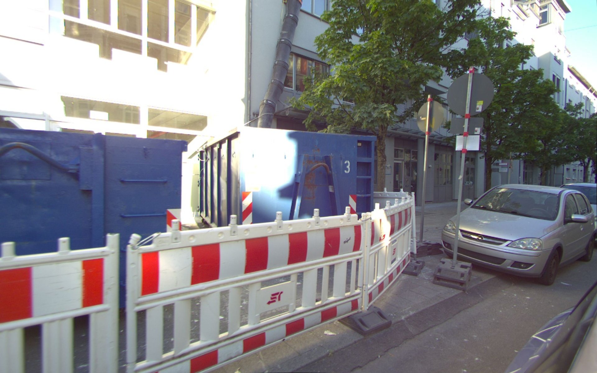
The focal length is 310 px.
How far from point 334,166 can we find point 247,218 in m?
1.54

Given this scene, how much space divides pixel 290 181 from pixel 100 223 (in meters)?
2.65

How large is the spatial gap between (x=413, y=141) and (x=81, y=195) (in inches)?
658

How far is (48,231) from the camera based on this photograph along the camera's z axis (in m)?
2.58

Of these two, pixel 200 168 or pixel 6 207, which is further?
pixel 200 168

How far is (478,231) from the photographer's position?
500 centimetres

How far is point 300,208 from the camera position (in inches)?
187

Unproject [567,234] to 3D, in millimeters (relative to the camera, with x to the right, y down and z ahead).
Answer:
(4213, 761, 4766)

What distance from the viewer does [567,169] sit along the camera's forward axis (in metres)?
37.5

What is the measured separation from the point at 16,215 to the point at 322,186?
3646 millimetres

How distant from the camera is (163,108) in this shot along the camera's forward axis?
974cm

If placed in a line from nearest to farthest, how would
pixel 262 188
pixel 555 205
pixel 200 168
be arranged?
pixel 262 188
pixel 555 205
pixel 200 168

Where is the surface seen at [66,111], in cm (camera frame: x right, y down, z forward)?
(-806, -243, 1090)

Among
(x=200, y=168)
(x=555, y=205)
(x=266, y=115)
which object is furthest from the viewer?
(x=266, y=115)

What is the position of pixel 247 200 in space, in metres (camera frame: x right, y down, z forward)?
(-0.67, 0.24, 4.41)

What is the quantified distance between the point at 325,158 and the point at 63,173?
3378 millimetres

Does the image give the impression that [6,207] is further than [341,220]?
No

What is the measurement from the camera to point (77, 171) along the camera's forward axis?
2.58 meters

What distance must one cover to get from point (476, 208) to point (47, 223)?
627cm

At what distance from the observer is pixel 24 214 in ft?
8.24

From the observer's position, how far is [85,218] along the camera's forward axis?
2.70 m

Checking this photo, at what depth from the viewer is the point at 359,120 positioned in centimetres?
778

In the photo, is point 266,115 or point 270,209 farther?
point 266,115
